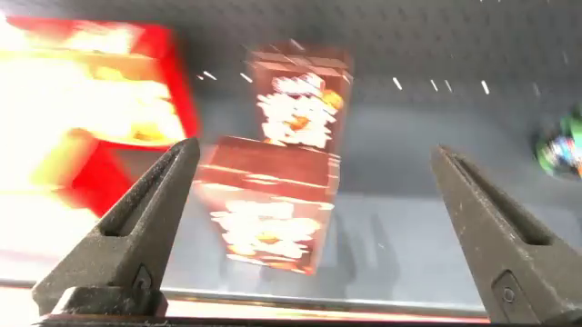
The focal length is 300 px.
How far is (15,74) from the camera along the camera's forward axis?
291 mm

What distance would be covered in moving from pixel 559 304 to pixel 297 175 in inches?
5.75

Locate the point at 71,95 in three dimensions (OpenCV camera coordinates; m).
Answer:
(-0.229, -0.075, 0.307)

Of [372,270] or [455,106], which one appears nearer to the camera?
[372,270]

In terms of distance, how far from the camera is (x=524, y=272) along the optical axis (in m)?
0.070

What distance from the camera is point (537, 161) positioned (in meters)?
0.404

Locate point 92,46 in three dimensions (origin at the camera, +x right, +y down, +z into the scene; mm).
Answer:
(-183, -111, 270)

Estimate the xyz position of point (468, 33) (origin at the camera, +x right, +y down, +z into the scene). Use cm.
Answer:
(23.0, -17.5, 38.1)

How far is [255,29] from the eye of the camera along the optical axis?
387mm

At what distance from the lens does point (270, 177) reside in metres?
0.194

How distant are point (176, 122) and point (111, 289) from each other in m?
0.296

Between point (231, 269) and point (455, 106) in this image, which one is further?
point (455, 106)

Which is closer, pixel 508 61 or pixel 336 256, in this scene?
pixel 336 256

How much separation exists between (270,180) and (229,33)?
0.277 meters

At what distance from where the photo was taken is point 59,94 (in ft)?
1.005

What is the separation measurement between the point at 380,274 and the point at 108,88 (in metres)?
0.335

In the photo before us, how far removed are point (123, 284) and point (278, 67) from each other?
9.78 inches

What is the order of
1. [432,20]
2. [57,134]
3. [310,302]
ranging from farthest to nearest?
[432,20], [310,302], [57,134]

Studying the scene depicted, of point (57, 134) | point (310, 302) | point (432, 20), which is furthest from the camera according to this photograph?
point (432, 20)

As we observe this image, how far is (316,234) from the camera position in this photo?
0.725 ft

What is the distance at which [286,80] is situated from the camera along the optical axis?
0.291m

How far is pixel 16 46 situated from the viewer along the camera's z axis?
27.2cm

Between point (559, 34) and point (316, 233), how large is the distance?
426mm
